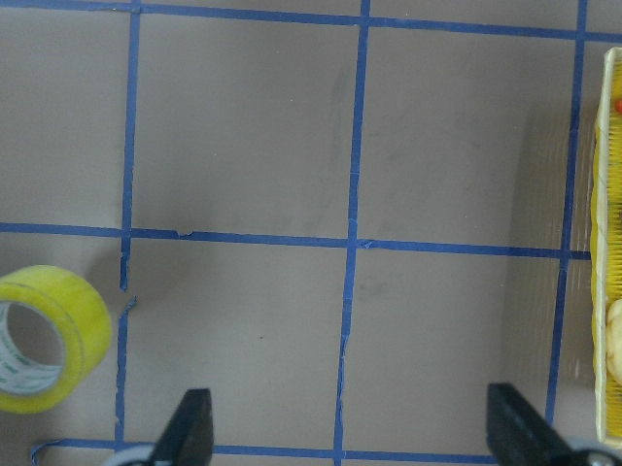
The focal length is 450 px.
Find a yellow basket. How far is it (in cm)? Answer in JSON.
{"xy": [605, 243], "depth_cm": 42.5}
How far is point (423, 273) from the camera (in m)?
0.49
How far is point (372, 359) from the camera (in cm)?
49.9
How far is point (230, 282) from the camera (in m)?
0.49
